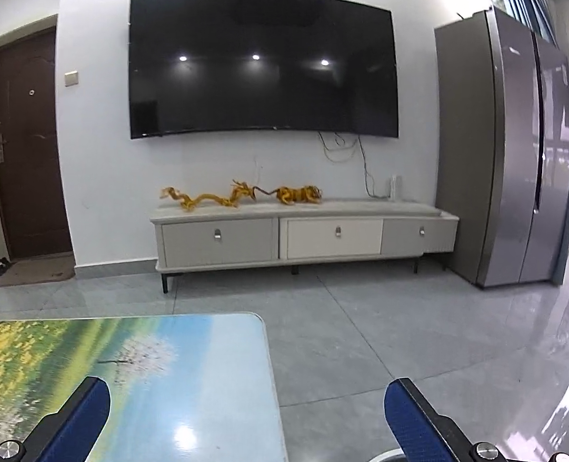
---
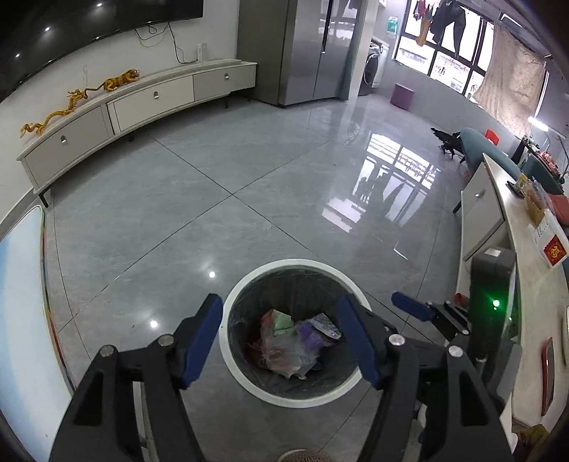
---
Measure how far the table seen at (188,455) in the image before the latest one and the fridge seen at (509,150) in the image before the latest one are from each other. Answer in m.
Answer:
Approx. 1.98 meters.
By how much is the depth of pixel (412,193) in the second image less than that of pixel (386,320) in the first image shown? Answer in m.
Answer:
0.36 meters.
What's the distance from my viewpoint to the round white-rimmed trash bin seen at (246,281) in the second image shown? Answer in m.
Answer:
Approx. 0.35 meters.
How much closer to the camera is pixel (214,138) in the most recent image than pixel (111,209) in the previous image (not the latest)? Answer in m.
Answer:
0.58 meters.
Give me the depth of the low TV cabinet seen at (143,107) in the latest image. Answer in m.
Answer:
Approx. 0.95 meters.
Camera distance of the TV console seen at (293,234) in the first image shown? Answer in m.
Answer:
Approx. 1.69 meters.
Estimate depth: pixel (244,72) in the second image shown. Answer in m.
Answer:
Approx. 1.33 meters.
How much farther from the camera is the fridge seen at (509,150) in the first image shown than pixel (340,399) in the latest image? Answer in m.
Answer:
1.05 meters.
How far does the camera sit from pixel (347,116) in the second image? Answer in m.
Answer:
Approx. 1.63 meters.
